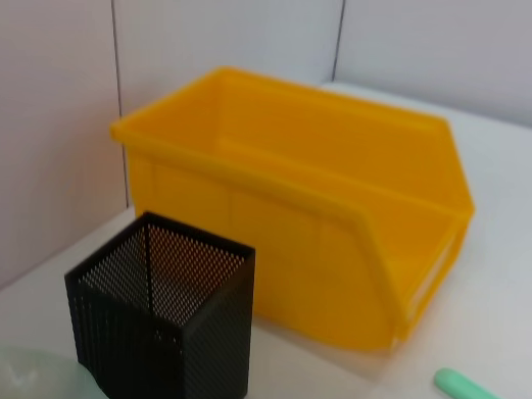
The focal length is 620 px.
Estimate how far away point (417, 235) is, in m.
0.455
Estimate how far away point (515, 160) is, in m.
0.614
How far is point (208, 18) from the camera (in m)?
0.556
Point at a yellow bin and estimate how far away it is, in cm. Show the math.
Position in the image: (344, 189)
Endpoints: (130, 170), (459, 248)
Size in the image = √((459 - 130)² + (248 - 170)²) = 338 px
Actual size ≈ 23.7 cm
Depth = focal length × actual size / size in the image = 620 × 23.7 / 338 = 43.5 cm
